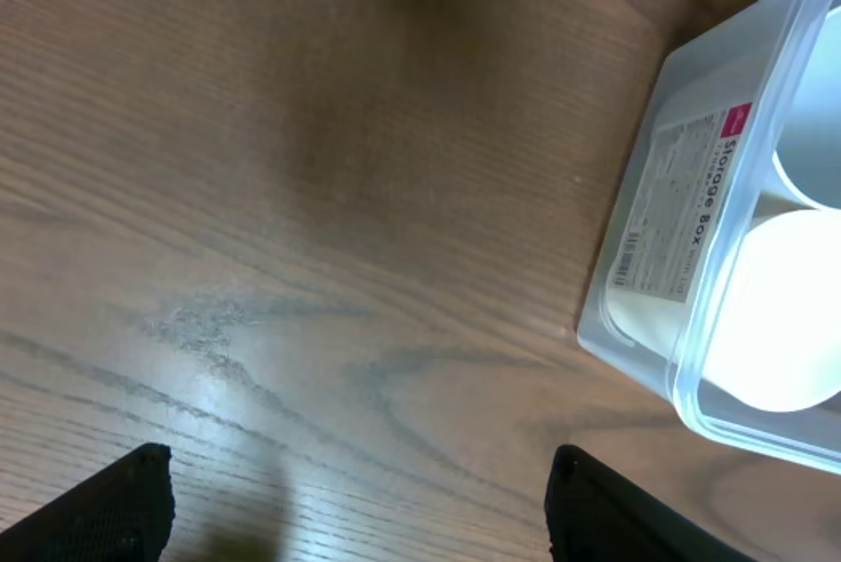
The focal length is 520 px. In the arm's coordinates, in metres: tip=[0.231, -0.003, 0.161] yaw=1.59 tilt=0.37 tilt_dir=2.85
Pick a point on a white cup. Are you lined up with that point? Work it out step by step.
White cup: pixel (816, 175)
Spot straight below the gripper: (316, 321)
Offset right in the picture ≈ 0.193 m
Offset up in the picture ≈ 0.070 m
Picture right, in the arm's axes = (cos(yaw), sin(yaw)) = (cos(1.59), sin(1.59)) = (-0.019, 1.000)
Picture up, in the arm's axes = (-sin(yaw), cos(yaw)) = (-1.000, -0.019)
Move = offset right × picture right + offset up × picture up = 0.193 × (-0.019, 1.000) + 0.070 × (-1.000, -0.019) = (-0.074, 0.192) m
Goal = tip + move = (0.231, -0.003) + (-0.074, 0.192) = (0.157, 0.189) m
Length of the move = √((-0.074)² + 0.192²) = 0.206 m
Lined up (within 0.02 m)? 0.206 ≥ 0.02, so no
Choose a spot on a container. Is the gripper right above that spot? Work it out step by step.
Container: pixel (688, 210)
Spot straight below the gripper: (316, 321)
Offset right in the picture ≈ 0.142 m
Offset up in the picture ≈ 0.055 m
Picture right, in the arm's axes = (cos(yaw), sin(yaw)) = (cos(1.59), sin(1.59)) = (-0.019, 1.000)
Picture up, in the arm's axes = (-sin(yaw), cos(yaw)) = (-1.000, -0.019)
Move = offset right × picture right + offset up × picture up = 0.142 × (-0.019, 1.000) + 0.055 × (-1.000, -0.019) = (-0.058, 0.141) m
Goal = tip + move = (0.231, -0.003) + (-0.058, 0.141) = (0.173, 0.138) m
Length of the move = √((-0.058)² + 0.141²) = 0.152 m
Lined up (within 0.02 m)? 0.152 ≥ 0.02, so no
